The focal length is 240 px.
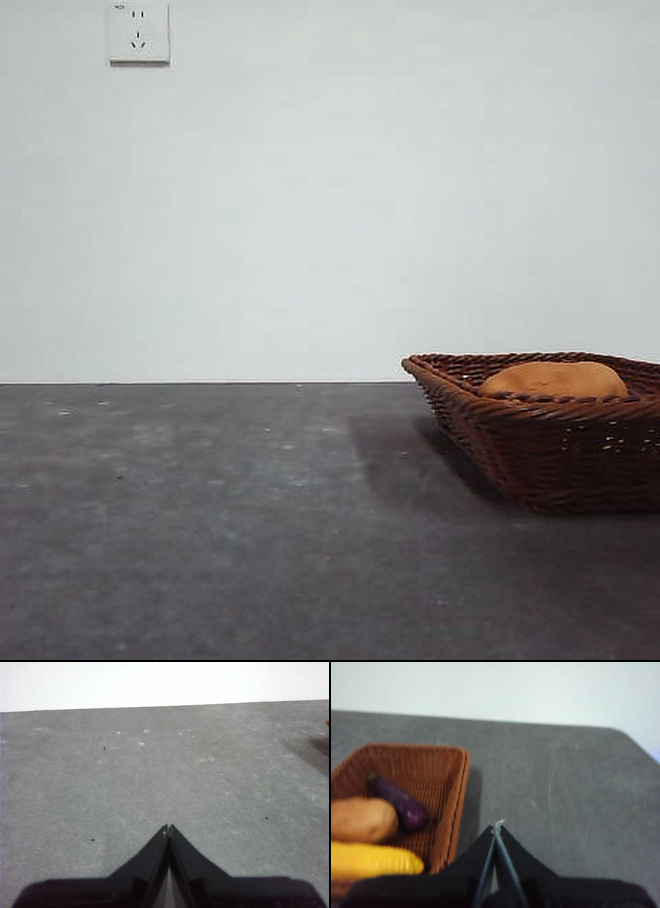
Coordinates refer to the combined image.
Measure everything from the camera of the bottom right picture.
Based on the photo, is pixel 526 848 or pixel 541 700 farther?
pixel 541 700

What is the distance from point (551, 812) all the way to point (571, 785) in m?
0.099

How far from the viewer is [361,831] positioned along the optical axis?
0.267 m

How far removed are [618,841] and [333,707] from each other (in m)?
0.829

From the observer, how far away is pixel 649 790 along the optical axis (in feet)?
1.560

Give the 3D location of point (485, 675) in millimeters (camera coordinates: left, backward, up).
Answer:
(29, -675, 309)

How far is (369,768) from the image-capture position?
414 millimetres

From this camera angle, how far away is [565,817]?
15.63 inches

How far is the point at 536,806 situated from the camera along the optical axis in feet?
1.366

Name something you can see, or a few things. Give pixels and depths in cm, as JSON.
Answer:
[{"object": "basket", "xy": [439, 771], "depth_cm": 44.5}, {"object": "potato", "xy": [359, 819], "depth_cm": 27.0}, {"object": "yellow vegetable", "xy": [369, 861], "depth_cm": 24.6}, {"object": "purple eggplant", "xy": [399, 802], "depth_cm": 31.7}]

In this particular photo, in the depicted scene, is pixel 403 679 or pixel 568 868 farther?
pixel 403 679

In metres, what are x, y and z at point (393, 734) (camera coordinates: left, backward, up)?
(0.256, -0.609, 0.127)

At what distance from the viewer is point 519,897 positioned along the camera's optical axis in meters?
0.074

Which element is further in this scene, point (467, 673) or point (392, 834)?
point (467, 673)

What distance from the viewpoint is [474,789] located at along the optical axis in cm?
44.6

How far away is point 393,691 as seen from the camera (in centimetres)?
70.0

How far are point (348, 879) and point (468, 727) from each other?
523mm

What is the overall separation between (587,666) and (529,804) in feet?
1.572
